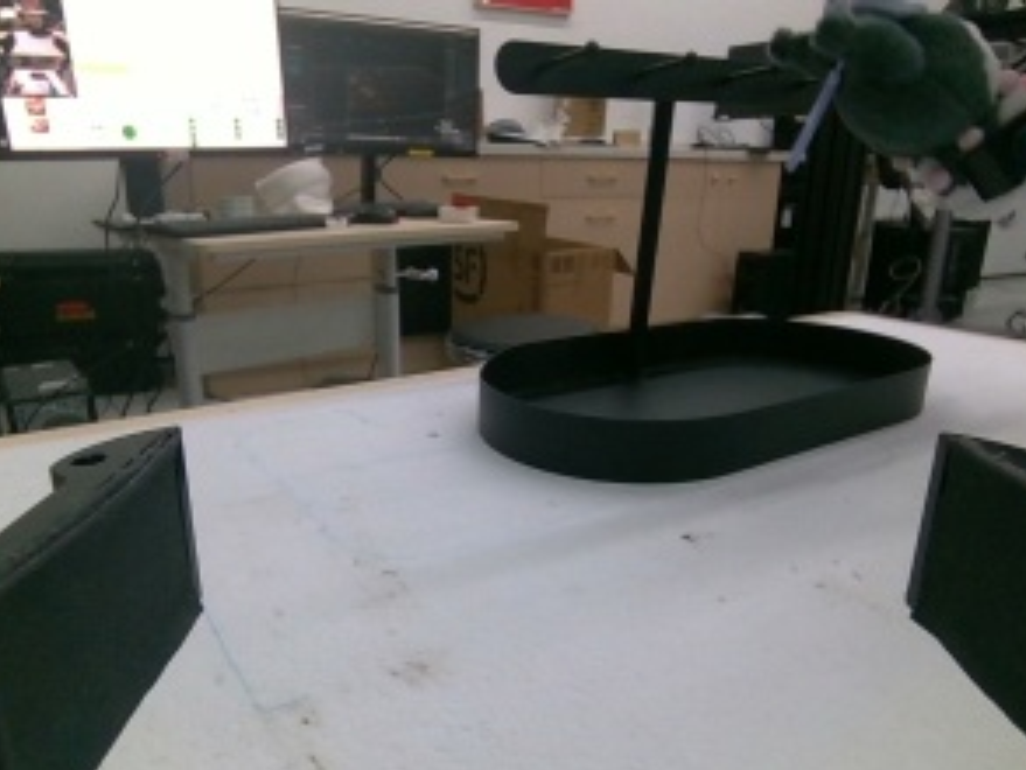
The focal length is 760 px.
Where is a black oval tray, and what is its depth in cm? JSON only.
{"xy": [772, 407], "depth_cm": 36.7}
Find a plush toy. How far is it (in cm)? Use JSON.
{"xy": [926, 92], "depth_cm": 30.8}
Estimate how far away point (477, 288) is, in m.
2.226
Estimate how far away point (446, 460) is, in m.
0.397
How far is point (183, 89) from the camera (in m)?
1.414
